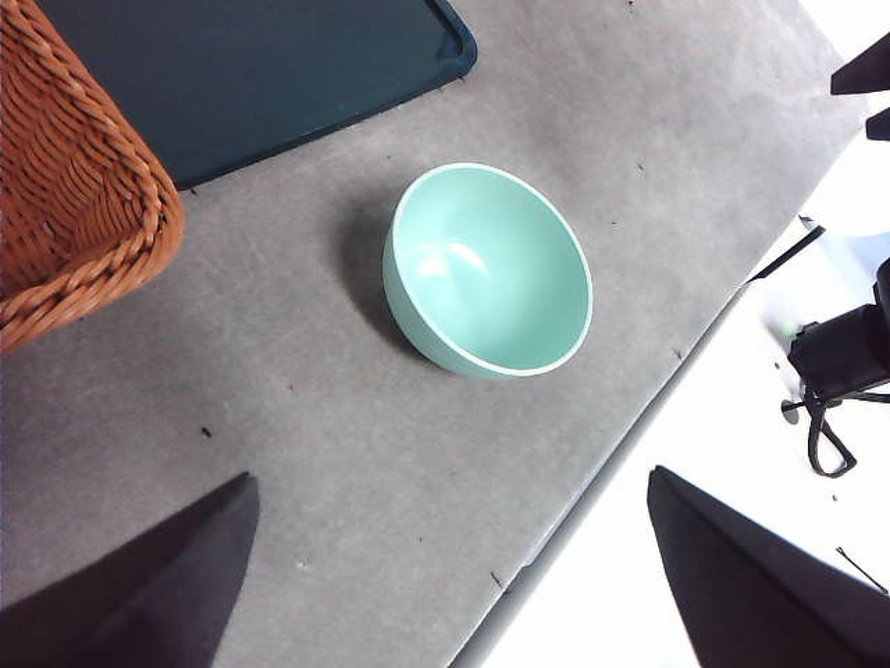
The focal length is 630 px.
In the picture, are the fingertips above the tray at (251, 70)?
No.
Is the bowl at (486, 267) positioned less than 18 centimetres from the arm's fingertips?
no
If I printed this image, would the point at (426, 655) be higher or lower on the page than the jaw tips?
The point at (426, 655) is lower in the image.
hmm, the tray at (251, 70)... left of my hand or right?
Left, no doubt.
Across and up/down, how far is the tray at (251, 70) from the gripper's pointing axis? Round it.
Go 12 centimetres to the left and 9 centimetres up.
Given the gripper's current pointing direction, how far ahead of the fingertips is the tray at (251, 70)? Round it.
Roughly 28 centimetres.
